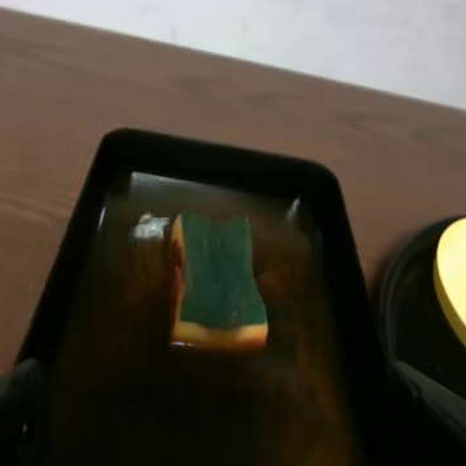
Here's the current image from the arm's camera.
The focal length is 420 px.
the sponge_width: 0.05 metres
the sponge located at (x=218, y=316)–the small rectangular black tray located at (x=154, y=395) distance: 0.06 metres
